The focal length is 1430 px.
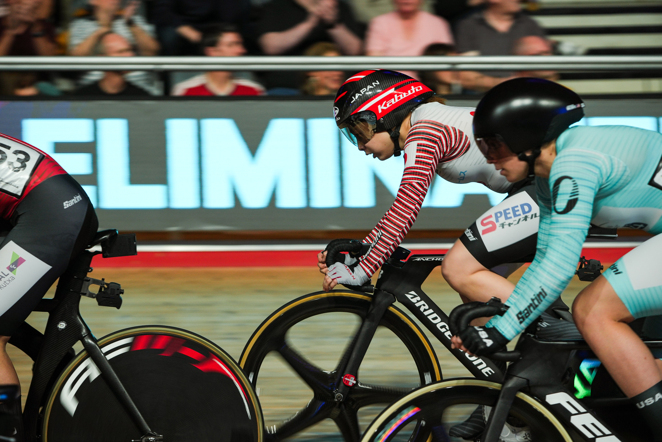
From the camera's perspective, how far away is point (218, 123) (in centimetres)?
1299

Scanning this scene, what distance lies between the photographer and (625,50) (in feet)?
59.2

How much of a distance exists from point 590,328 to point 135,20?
9989 mm

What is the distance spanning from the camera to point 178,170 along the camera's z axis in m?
13.0

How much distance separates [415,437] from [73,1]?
33.6 ft

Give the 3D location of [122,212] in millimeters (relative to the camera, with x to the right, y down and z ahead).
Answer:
(-1880, -76, 12891)

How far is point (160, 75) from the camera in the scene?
42.7ft

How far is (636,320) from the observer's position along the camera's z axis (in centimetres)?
543

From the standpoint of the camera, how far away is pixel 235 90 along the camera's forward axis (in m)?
13.1

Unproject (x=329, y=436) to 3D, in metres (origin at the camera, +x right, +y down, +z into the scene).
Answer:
(-0.01, 0.97, 6.47)

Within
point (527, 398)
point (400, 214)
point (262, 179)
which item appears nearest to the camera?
point (527, 398)

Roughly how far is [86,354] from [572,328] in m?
1.71

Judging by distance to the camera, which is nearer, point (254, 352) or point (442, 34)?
point (254, 352)

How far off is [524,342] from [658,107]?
864cm

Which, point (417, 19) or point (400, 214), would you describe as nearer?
point (400, 214)

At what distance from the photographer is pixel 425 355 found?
19.8ft

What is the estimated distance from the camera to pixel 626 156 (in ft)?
15.3

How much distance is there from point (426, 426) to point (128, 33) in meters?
9.67

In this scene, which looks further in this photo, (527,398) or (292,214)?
(292,214)

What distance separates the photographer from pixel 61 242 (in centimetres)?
509

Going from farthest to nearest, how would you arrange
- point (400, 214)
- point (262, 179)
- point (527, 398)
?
1. point (262, 179)
2. point (400, 214)
3. point (527, 398)

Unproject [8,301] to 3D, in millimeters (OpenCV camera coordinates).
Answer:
(-1110, 277, 4923)

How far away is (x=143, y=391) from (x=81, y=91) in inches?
326
